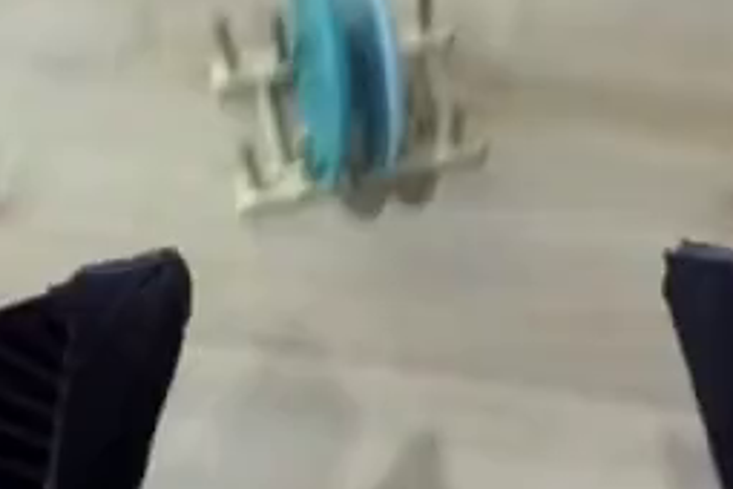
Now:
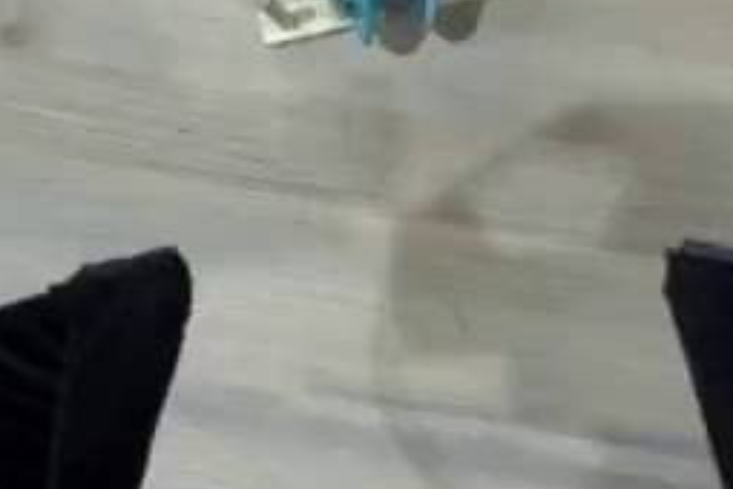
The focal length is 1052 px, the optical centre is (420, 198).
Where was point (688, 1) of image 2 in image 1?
[618, 173]
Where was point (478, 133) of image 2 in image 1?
[436, 290]
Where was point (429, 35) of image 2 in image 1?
[390, 199]
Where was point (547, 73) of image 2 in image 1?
[497, 236]
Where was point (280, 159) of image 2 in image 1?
[248, 318]
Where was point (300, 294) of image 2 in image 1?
[264, 450]
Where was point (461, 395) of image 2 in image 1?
out of view
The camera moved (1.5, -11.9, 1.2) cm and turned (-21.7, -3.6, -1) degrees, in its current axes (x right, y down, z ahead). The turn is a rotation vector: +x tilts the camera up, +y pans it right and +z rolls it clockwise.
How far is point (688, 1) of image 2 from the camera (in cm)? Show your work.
In image 1: (618, 173)
Lens distortion: small
Corrected for the turn = (618, 173) rotated by (21.7, 3.6, 1) degrees = (713, -249)
Disparity in y = -249 - 1 = -250 px
Pixels from centre = -249 - 198 = -447 px
Depth = (focal length * move down - pixels from centre * move ahead) / disparity = (1052 * (-11.9) - (-447) * 1.2) / (-250) = (-12518.8 - (-536.4)) / (-250) = -11982.4 / (-250) = 47.9 cm
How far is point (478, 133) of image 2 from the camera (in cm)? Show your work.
In image 1: (436, 290)
Lens distortion: small
Corrected for the turn = (436, 290) rotated by (21.7, 3.6, 1) degrees = (507, -117)
Disparity in y = -117 - 133 = -250 px
Pixels from centre = -117 - 198 = -315 px
Depth = (focal length * move down - pixels from centre * move ahead) / disparity = (1052 * (-11.9) - (-315) * 1.2) / (-250) = (-12518.8 - (-378)) / (-250) = -12140.8 / (-250) = 48.6 cm
